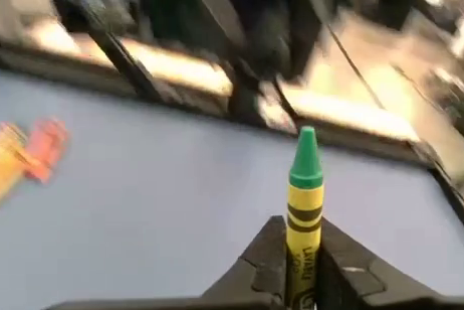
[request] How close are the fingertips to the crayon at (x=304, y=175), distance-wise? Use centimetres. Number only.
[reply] 3.3
